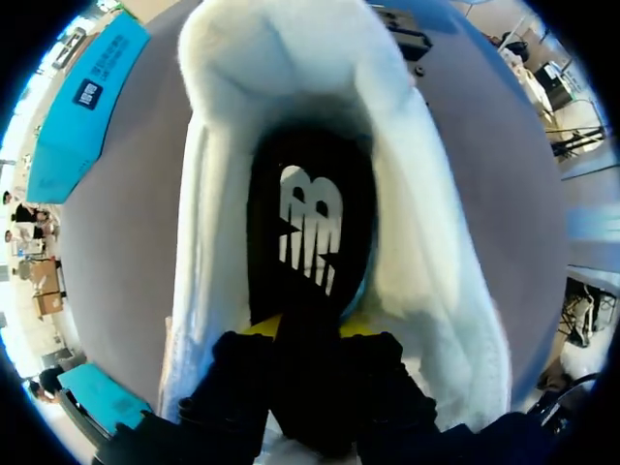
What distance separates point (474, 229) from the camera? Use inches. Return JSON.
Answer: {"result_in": 4.6}
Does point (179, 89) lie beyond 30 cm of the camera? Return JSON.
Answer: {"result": false}
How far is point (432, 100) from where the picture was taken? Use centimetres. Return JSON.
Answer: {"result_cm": 11.9}
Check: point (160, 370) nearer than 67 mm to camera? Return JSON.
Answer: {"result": false}
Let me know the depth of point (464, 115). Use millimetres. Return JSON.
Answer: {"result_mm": 115}
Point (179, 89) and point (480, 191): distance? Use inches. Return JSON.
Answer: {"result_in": 12.1}
